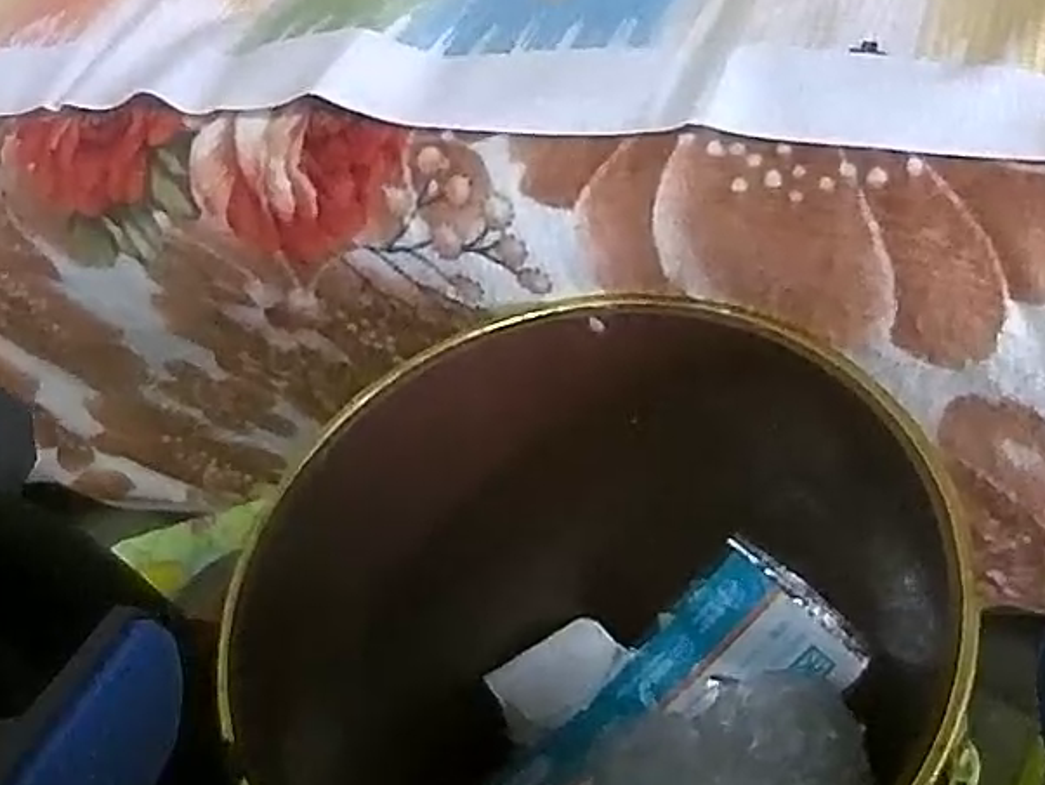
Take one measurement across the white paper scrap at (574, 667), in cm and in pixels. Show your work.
Physical size ≈ 6.3 cm
Opposite edges: (503, 710), (616, 643)
Apparent size = √((616 − 503)² + (710 − 643)²) = 131 px
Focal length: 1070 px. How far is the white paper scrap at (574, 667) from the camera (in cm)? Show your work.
Depth = focal length × physical size ÷ apparent size = 1070 × 6.3 ÷ 131 = 51.5 cm
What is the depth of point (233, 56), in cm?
46.8
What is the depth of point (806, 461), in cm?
40.1
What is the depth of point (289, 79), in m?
0.43
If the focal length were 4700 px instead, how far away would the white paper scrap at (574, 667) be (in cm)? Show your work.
Depth = focal length × physical size ÷ apparent size = 4700 × 6.3 ÷ 131 = 226.0 cm
